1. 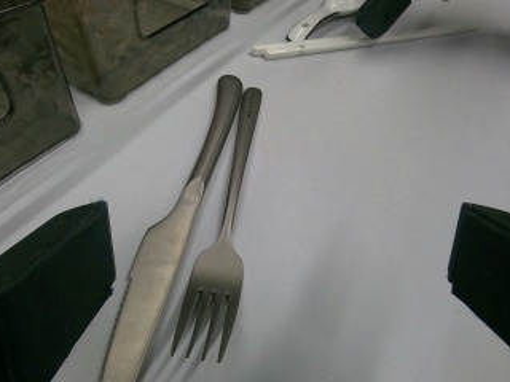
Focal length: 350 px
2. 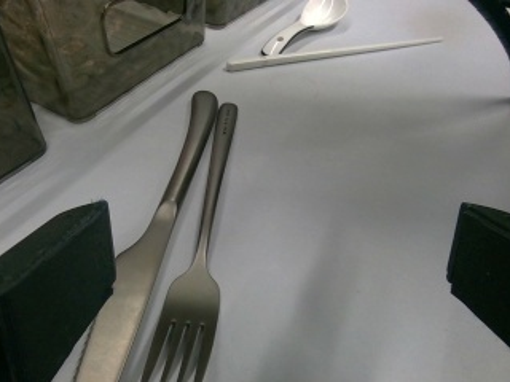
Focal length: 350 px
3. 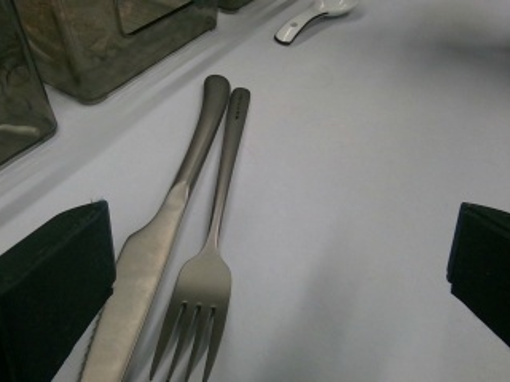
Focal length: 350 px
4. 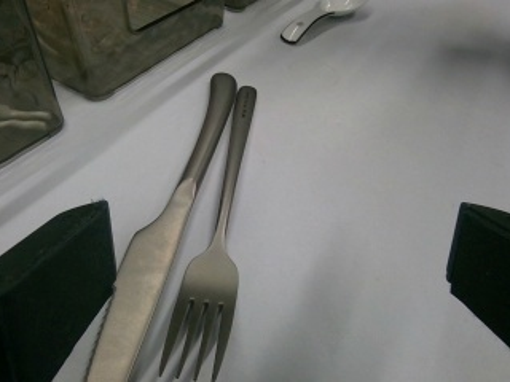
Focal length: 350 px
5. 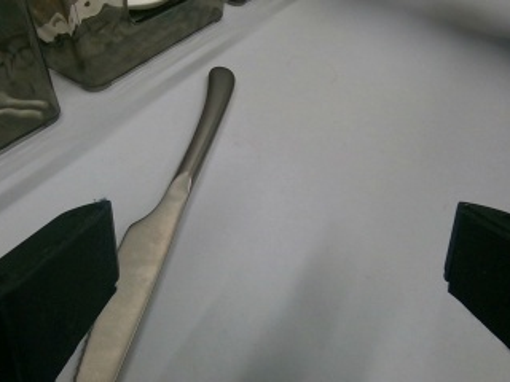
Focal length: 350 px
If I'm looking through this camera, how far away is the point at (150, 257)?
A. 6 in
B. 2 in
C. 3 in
A.
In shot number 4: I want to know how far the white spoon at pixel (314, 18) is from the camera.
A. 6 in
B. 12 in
B.
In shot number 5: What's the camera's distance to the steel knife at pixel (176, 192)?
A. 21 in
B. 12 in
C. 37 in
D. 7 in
D.
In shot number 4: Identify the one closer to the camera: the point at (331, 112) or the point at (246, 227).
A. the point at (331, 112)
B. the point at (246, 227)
B.
